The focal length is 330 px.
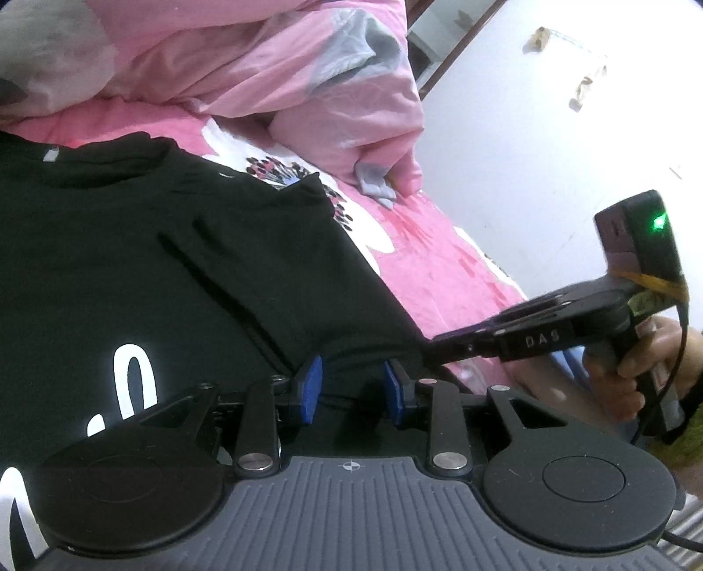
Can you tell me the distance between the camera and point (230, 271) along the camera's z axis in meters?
0.164

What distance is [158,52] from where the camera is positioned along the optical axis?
8.68 inches

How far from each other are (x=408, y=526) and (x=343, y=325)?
0.133 metres

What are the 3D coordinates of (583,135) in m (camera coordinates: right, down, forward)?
(1.071, -0.721, 1.127)

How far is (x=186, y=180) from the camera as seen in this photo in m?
0.194

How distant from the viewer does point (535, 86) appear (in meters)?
1.277

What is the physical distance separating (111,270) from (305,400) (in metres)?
0.106

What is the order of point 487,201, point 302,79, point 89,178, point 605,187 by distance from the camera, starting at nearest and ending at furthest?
point 89,178
point 302,79
point 605,187
point 487,201

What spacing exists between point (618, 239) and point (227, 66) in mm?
404

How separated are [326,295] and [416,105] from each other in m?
0.344

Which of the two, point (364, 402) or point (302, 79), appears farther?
point (302, 79)

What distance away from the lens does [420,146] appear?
1.765 metres

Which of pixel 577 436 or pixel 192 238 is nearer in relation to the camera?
pixel 577 436

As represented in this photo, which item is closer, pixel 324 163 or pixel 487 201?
pixel 324 163

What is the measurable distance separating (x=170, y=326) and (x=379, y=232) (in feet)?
0.962

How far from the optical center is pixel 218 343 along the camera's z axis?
13.5 centimetres

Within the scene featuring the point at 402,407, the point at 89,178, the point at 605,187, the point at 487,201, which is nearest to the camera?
the point at 402,407

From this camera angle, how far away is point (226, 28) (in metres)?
0.255

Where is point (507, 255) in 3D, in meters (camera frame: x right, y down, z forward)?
(0.717, -0.160, 1.409)

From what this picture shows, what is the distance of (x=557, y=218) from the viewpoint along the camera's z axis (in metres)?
1.247

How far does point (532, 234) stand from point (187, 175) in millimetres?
1476

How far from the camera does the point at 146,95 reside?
0.819 feet

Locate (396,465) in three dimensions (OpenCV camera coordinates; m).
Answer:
(0.010, 0.038, 0.064)
